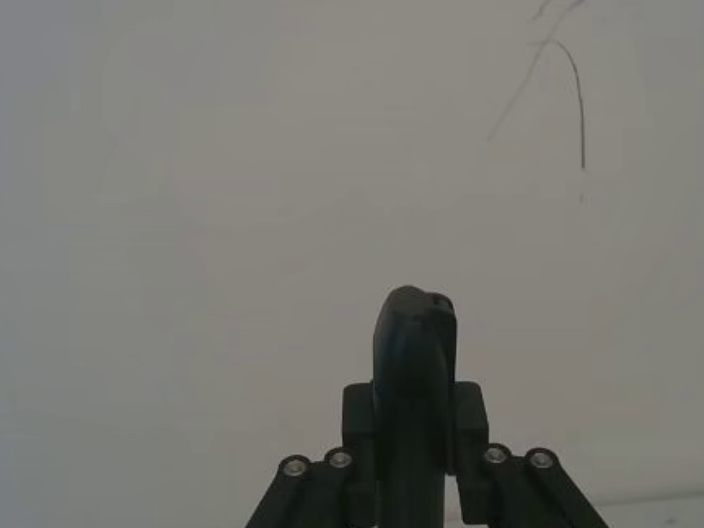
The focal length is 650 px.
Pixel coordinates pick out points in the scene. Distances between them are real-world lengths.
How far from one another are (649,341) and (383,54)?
1.052ft

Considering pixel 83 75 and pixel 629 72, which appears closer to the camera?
pixel 629 72

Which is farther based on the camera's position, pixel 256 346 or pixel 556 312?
pixel 256 346

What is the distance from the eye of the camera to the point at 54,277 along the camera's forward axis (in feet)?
2.122

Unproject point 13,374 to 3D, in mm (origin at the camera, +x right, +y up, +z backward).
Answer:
(-356, -116, -691)

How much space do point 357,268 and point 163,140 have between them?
20.6 cm

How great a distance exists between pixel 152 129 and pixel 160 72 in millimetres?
50

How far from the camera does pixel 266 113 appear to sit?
0.552 metres

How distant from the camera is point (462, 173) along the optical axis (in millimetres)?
525

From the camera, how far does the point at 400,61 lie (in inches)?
20.23

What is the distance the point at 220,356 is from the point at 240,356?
0.020 meters

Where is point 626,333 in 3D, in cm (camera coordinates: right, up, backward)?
(22.9, -5.8, -52.4)

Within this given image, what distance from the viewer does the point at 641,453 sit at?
1.791 feet

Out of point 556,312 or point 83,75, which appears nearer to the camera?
point 556,312

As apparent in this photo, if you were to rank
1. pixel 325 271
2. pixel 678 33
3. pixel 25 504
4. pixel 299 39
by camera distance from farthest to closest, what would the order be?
pixel 25 504
pixel 325 271
pixel 299 39
pixel 678 33

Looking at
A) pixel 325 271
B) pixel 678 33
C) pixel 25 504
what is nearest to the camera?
pixel 678 33

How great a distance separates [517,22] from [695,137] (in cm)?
16.1

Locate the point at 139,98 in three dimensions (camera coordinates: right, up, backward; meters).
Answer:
(-0.186, 0.146, -0.575)

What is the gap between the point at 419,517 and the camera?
0.152 meters

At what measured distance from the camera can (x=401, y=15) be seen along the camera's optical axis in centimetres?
50.4

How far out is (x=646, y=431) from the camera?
54.0 centimetres

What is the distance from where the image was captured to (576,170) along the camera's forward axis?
19.78 inches

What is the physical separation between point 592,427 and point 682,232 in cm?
18.5
